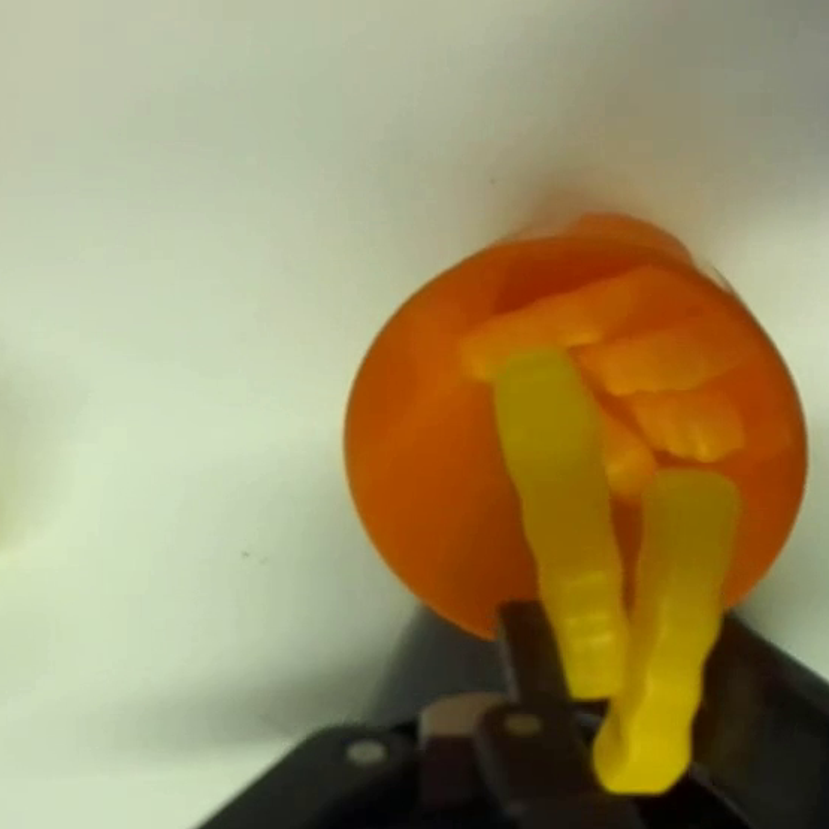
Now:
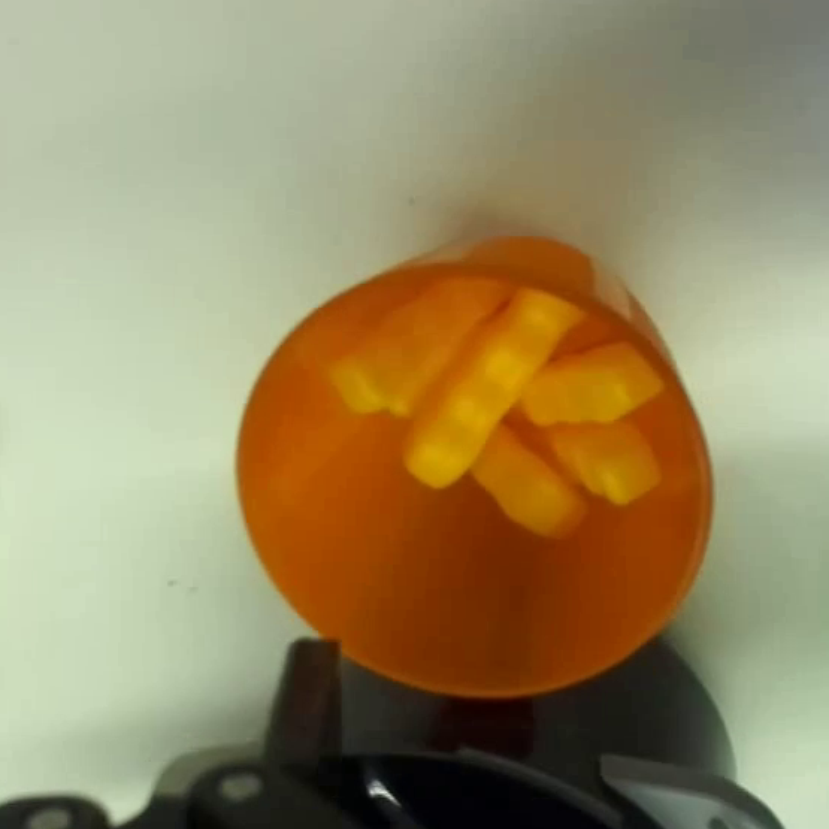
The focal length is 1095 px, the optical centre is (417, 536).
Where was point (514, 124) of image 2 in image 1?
[596, 107]
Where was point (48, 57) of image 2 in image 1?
[142, 43]
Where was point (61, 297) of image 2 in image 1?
[147, 277]
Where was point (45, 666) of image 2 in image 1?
[118, 637]
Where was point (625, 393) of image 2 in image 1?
[711, 365]
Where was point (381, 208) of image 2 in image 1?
[463, 189]
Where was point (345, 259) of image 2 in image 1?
[426, 238]
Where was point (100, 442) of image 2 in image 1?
[180, 418]
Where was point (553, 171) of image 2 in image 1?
[632, 152]
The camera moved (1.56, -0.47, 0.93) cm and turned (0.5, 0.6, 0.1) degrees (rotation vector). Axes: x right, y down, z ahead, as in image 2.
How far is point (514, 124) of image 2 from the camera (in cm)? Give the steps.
Match in image 1: (596, 107)
Lens distortion: small
With the camera's turn undone = (596, 107) rotated by (-0.5, -0.6, -0.1) degrees = (583, 118)
Shift in x = 583 − 514 = 69 px
Pixels from centre = 583 − 417 = 166 px
Depth = (focal length × move right − pixels from centre × move ahead) ÷ shift = (1095 × 1.56 − 166 × 0.93) ÷ 69 = (1708.2 − 154.38) ÷ 69 = 1553.82 ÷ 69 = 22.5 cm
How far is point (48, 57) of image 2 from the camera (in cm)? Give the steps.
Match in image 1: (142, 43)
Lens distortion: small
With the camera's turn undone = (142, 43) rotated by (-0.5, -0.6, -0.1) degrees = (130, 54)
Shift in x = 130 − 48 = 82 px
Pixels from centre = 130 − 417 = -287 px
Depth = (focal length × move right − pixels from centre × move ahead) ÷ shift = (1095 × 1.56 − (-287) × 0.93) ÷ 82 = (1708.2 − (-266.91)) ÷ 82 = 1975.11 ÷ 82 = 24.1 cm
